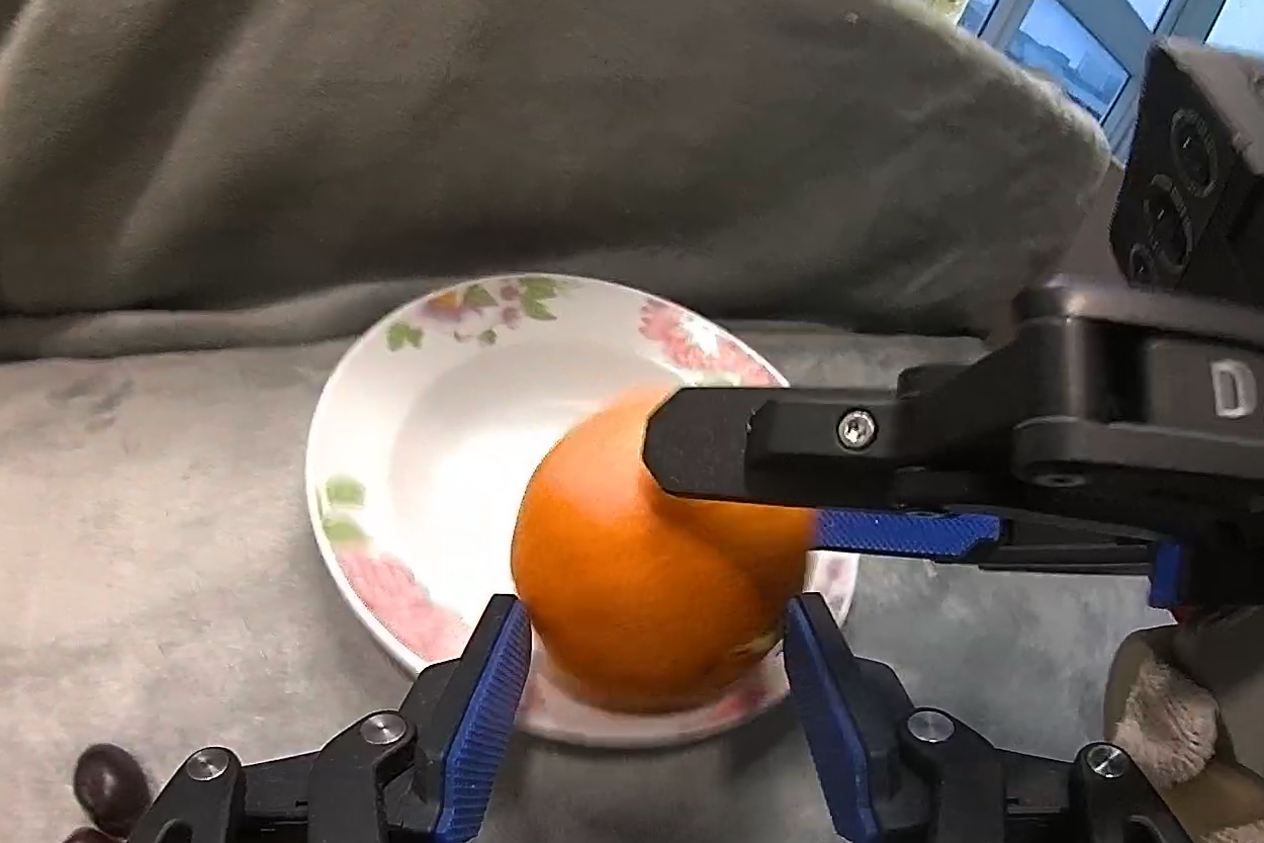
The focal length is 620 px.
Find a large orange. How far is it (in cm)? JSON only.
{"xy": [650, 595], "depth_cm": 11.0}
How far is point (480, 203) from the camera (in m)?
0.223
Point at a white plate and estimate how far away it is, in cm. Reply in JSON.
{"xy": [437, 417], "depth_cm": 20.2}
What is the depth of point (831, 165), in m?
0.268
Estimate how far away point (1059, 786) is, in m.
0.063
